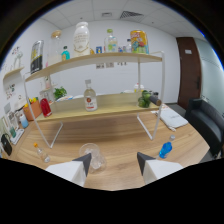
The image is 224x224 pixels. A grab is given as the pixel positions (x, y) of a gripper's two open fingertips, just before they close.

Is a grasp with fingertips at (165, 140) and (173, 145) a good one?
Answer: Yes

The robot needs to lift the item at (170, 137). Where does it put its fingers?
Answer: [[164, 144], [174, 140]]

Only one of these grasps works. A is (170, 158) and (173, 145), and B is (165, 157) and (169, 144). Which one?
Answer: B

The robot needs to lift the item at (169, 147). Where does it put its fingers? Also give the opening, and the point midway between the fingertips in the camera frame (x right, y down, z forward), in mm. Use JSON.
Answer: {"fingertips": [[159, 147], [172, 151]], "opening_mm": 59, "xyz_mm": [194, 134, 248]}

